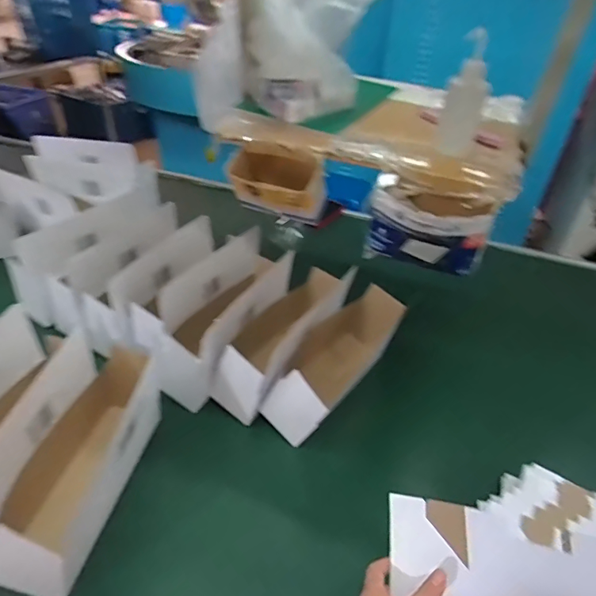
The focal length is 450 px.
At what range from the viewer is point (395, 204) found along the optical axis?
2.128ft

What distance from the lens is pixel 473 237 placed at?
64.3 cm

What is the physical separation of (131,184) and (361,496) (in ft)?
3.141

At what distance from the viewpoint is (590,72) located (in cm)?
196.1

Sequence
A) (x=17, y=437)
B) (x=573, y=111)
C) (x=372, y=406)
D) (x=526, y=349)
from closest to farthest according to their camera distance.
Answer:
(x=17, y=437)
(x=372, y=406)
(x=526, y=349)
(x=573, y=111)

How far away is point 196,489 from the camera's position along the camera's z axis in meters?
0.707

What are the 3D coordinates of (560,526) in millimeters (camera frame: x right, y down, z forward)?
(373, 324, 636)

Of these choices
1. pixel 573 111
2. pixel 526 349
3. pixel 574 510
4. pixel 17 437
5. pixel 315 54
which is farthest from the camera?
pixel 573 111

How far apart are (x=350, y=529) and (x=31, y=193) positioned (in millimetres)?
1030

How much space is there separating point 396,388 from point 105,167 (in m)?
0.984

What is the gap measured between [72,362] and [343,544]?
48.4 centimetres

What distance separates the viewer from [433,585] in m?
0.441

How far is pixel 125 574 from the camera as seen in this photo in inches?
24.09

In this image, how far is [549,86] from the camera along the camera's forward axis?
2.642ft

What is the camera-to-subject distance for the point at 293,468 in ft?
2.445

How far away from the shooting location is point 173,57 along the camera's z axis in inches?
98.47

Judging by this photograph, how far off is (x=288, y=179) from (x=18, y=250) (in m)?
0.555

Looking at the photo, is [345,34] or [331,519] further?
[345,34]

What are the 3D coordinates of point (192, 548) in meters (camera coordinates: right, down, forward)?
(-0.155, 0.367, 0.655)

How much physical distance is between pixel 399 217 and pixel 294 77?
0.328 metres

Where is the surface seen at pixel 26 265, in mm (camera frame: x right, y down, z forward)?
(-544, -66, 897)

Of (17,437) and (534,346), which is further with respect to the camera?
(534,346)
